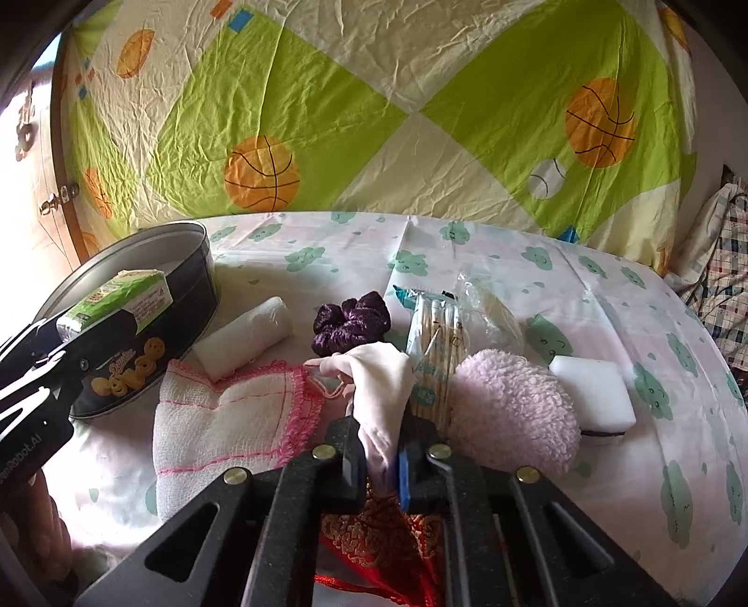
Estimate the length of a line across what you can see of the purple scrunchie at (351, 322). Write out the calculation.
Actual size ≈ 5.3 cm
Edge pixels: (315, 334), (389, 313)
Apparent size = √((389 - 315)² + (334 - 313)²) = 77 px
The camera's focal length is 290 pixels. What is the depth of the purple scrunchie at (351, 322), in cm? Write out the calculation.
Depth = focal length · actual size / apparent size = 290 · 5.3 / 77 = 20.0 cm
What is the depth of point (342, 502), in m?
0.067
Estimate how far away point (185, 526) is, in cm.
4.4
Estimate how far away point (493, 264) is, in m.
0.312
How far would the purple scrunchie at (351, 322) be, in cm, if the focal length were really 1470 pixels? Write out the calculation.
Depth = focal length · actual size / apparent size = 1470 · 5.3 / 77 = 101.2 cm
